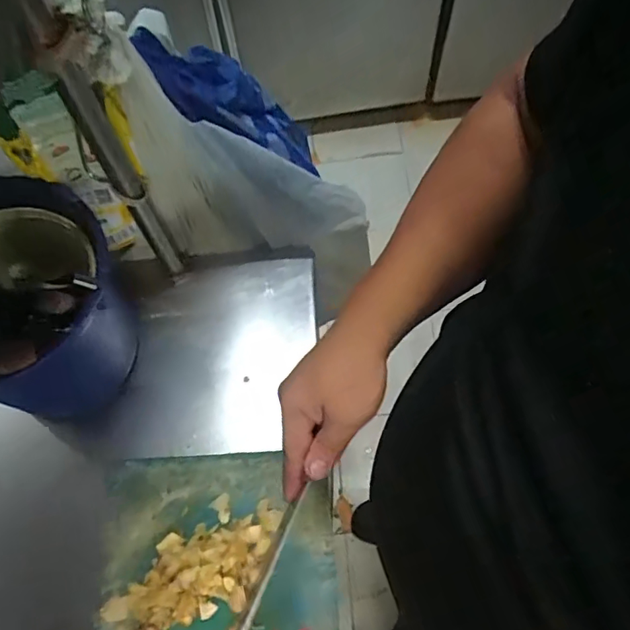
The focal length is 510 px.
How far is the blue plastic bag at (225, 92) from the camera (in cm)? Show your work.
Endpoints: (133, 31), (319, 175)
Actual size ≈ 24.8 cm
Apparent size = √((319 - 133)² + (175 - 31)²) = 235 px
Distance from the camera = focal length × actual size / apparent size = 510 × 24.8 / 235 = 53.8 cm
